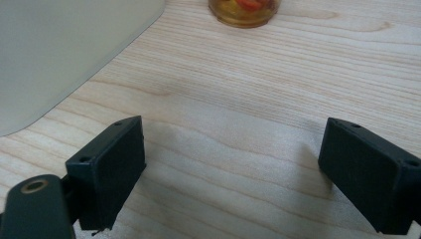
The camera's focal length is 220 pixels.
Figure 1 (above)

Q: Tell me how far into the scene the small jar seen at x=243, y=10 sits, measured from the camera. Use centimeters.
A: 13.2 cm.
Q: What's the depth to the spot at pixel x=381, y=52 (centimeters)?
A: 13.2 cm.
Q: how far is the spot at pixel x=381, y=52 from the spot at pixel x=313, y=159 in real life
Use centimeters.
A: 8.8 cm.
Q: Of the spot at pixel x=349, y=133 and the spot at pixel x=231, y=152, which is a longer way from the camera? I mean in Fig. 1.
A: The spot at pixel x=231, y=152.
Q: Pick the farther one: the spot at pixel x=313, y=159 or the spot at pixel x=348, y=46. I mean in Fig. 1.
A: The spot at pixel x=348, y=46.
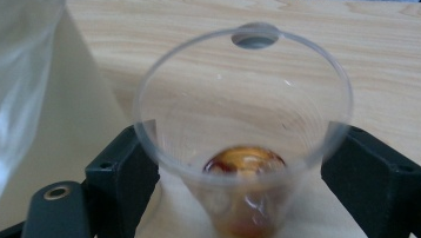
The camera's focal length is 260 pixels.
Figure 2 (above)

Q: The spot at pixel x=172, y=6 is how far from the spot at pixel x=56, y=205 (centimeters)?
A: 32.3 cm.
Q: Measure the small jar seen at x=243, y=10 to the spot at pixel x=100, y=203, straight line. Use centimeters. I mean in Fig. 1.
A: 12.7 cm.
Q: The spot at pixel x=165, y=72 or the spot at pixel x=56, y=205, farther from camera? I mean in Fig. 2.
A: The spot at pixel x=165, y=72.
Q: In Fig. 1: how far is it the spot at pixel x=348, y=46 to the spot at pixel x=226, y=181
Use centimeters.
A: 11.5 cm.
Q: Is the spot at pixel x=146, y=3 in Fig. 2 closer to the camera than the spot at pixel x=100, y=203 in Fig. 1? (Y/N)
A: N.
